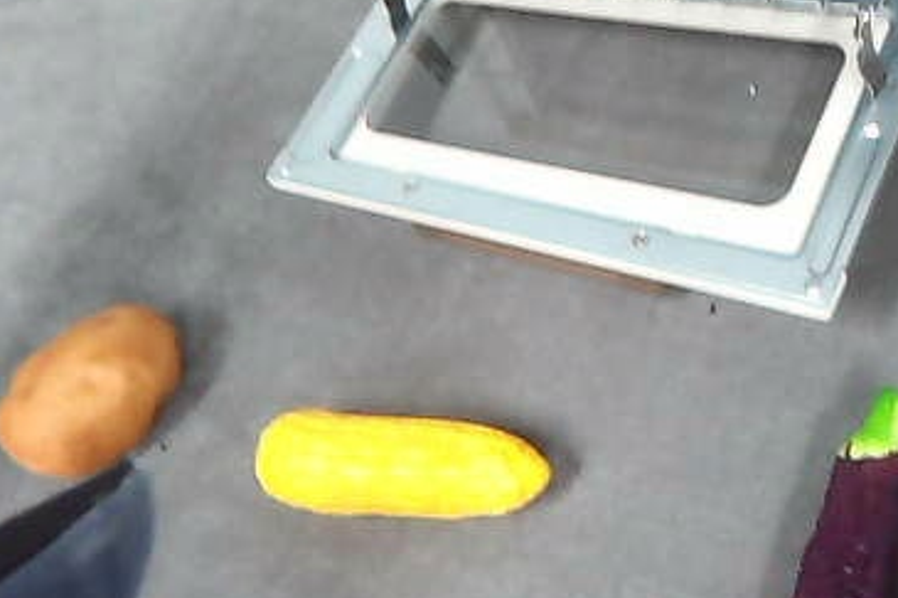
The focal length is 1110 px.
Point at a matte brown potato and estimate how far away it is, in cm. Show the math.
Location: (82, 402)
Opposite edges: (53, 340), (133, 447)
Apparent span = sqrt((133 - 53)^2 + (447 - 340)^2) = 134 px
True span: about 6.3 cm
Depth = focal length * true span / apparent span = 1110 * 6.3 / 134 = 52.2 cm
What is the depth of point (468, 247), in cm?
54.6
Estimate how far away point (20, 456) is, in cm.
52.4
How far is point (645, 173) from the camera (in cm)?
53.2
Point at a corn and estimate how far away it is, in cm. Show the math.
Location: (345, 463)
Opposite edges: (256, 456), (548, 479)
Apparent span = sqrt((548 - 256)^2 + (479 - 456)^2) = 293 px
True span: about 13.0 cm
Depth = focal length * true span / apparent span = 1110 * 13.0 / 293 = 49.2 cm
